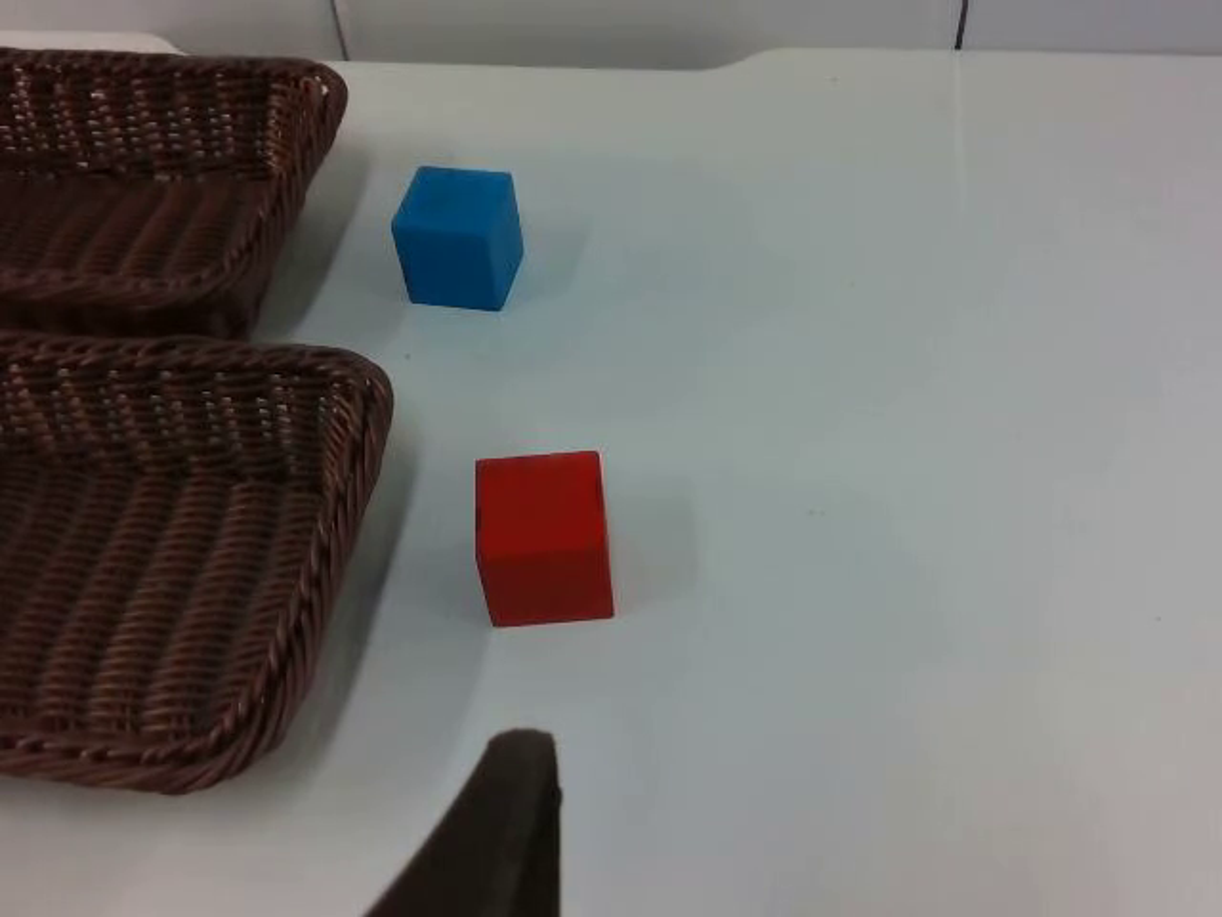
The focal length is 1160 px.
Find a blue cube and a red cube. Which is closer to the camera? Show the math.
Blue cube: pixel (455, 234), depth ~ 55.7 cm
Red cube: pixel (543, 535), depth ~ 43.4 cm
Depths: 43.4 < 55.7
Closer to the camera: red cube
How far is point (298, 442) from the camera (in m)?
0.50
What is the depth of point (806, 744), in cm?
42.7
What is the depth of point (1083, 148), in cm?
65.2
